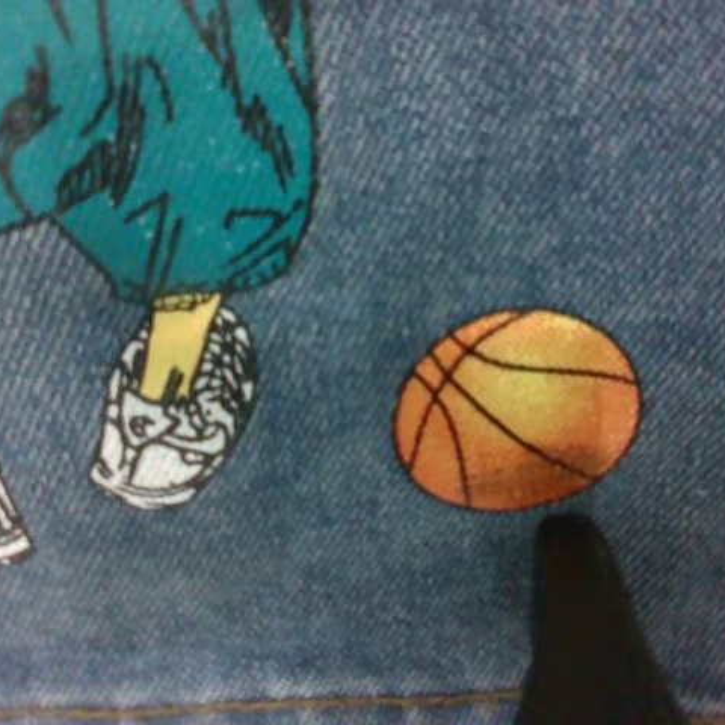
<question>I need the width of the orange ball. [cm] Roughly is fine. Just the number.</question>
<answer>3</answer>
